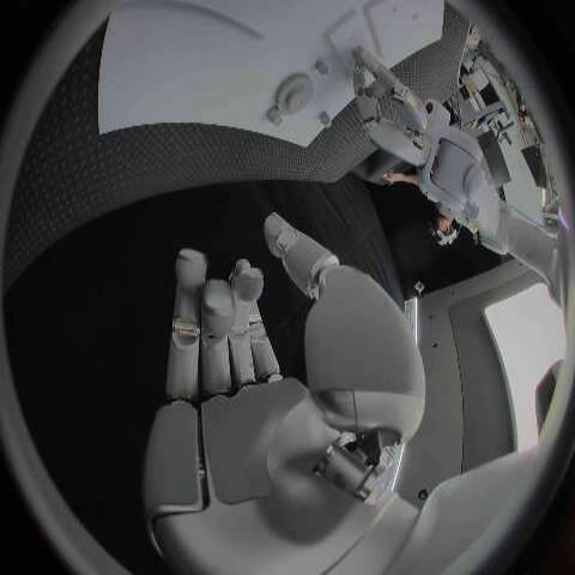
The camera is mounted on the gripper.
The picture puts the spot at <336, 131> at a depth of 33.1 centimetres.
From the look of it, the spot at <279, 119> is 19.9 centimetres from the camera.
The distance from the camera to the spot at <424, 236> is 252.9 centimetres.
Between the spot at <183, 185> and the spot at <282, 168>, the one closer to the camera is the spot at <183, 185>.
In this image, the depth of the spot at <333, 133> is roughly 33.6 centimetres.
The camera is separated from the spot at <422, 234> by 254.6 centimetres.
